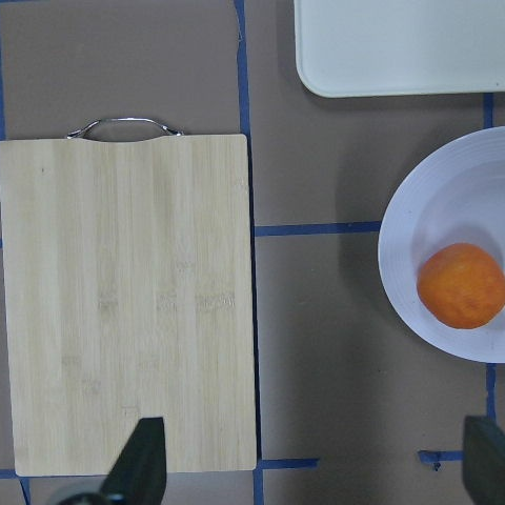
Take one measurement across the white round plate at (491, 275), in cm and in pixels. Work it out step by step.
True span ≈ 22.1 cm
Endpoints: (491, 128), (491, 362)
Span in pixels = 362 − 128 = 234 px
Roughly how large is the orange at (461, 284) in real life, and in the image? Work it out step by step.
True span ≈ 7.6 cm
Endpoints: (432, 255), (493, 316)
Span in pixels = √((493 − 432)² + (316 − 255)²) = 86 px
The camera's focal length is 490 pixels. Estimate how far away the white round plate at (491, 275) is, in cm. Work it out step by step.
Depth = focal length × true span / span in pixels = 490 × 22.1 / 234 = 46.3 cm
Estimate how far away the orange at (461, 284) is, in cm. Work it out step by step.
Depth = focal length × true span / span in pixels = 490 × 7.6 / 86 = 43.3 cm
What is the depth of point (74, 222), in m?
0.467
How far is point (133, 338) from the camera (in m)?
0.473
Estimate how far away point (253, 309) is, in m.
0.480
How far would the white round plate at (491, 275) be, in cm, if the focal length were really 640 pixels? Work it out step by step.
Depth = focal length × true span / span in pixels = 640 × 22.1 / 234 = 60.4 cm
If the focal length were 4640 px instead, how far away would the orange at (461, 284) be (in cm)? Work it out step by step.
Depth = focal length × true span / span in pixels = 4640 × 7.6 / 86 = 410.0 cm
